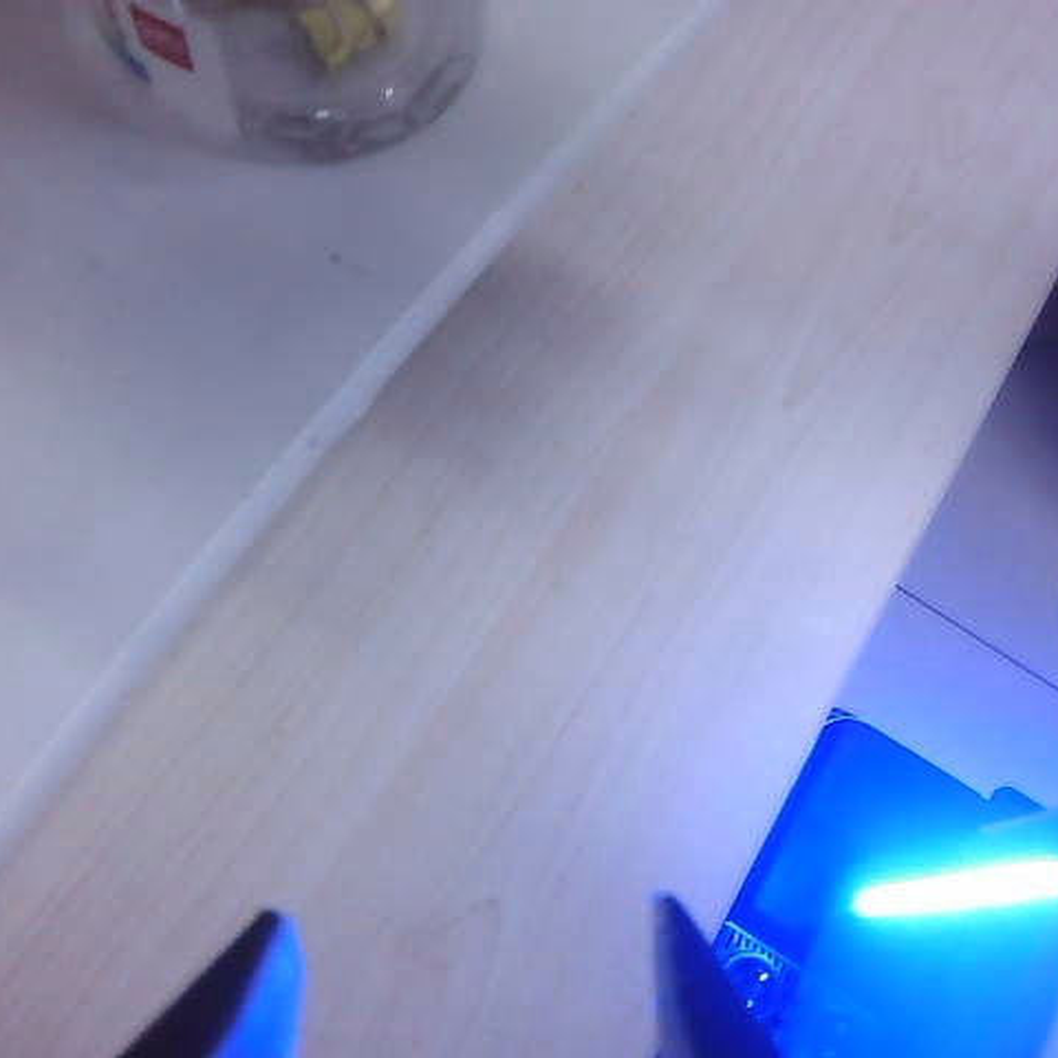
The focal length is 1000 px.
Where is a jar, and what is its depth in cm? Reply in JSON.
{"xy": [311, 78], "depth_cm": 26.1}
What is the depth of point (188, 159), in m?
0.249
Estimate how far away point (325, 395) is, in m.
0.238
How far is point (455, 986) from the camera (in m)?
0.262
